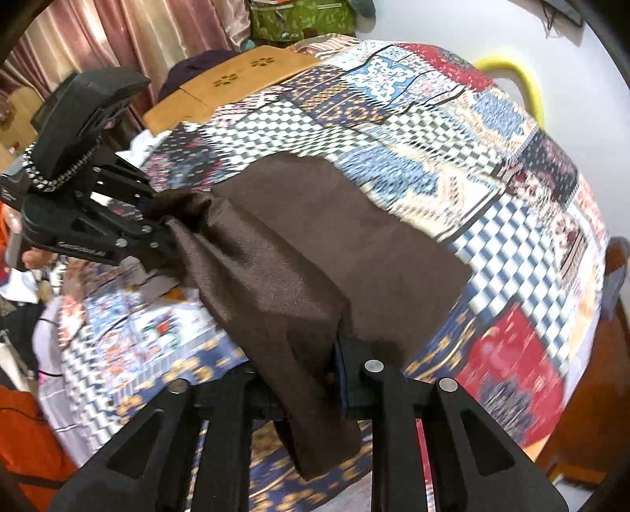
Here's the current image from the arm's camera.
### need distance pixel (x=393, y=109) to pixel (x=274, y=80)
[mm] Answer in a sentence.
The vector from pixel (x=393, y=109) to pixel (x=274, y=80) has a length of 333 millimeters.

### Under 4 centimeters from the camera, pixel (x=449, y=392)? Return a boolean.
false

